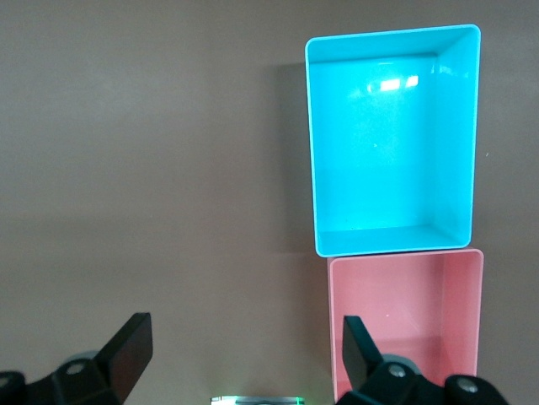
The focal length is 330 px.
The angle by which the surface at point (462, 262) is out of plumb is 6°.
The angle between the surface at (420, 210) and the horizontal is 0°.
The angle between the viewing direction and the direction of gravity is 11°.
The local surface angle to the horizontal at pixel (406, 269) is 0°.
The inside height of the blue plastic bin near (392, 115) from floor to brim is 10.0 cm.
